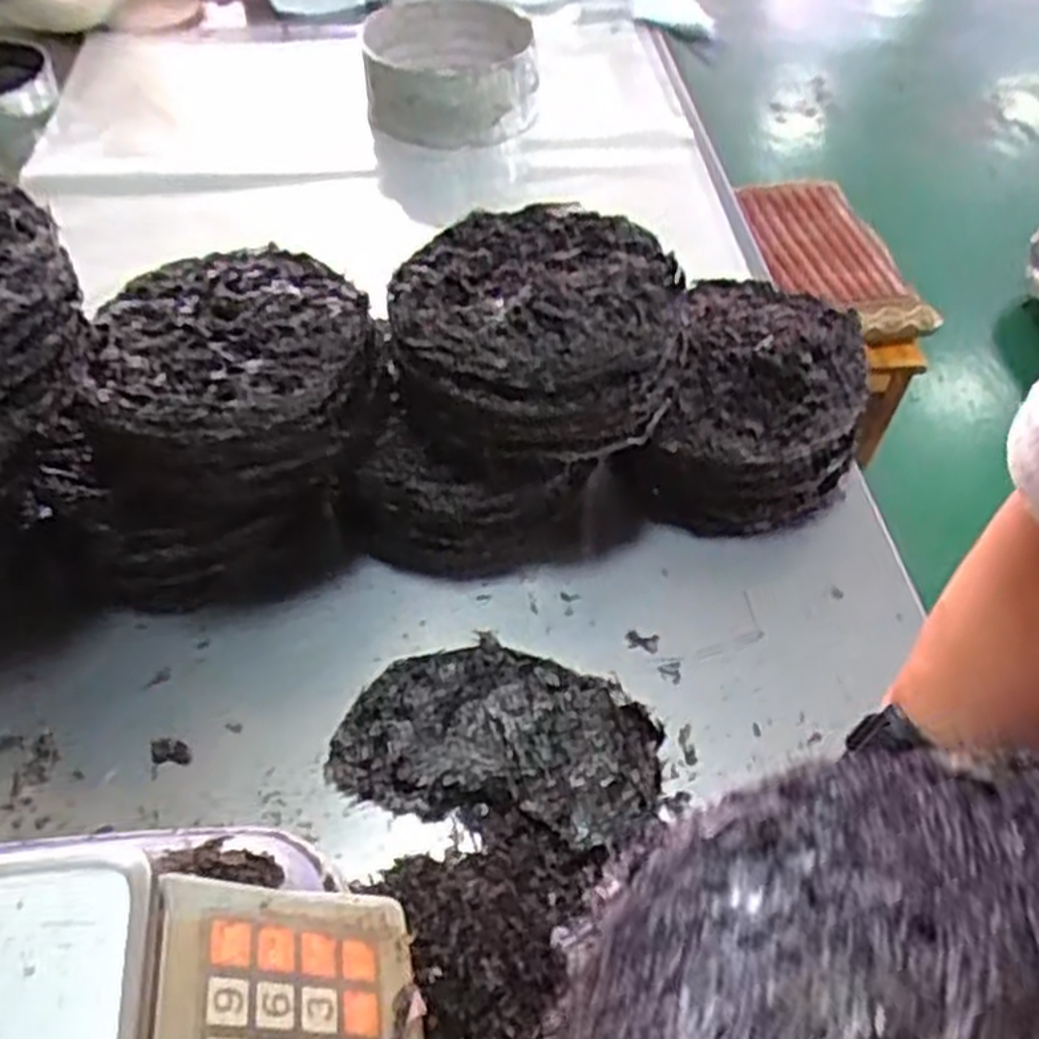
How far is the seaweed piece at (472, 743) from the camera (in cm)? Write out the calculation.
Edges: (341, 722), (660, 793)
Real span ≈ 20.6 cm
Span in pixels = √((660 − 341)² + (793 − 722)²) = 327 px
Focal length ≈ 980 px
Distance = focal length × real span / span in pixels = 980 × 20.6 / 327 = 61.7 cm
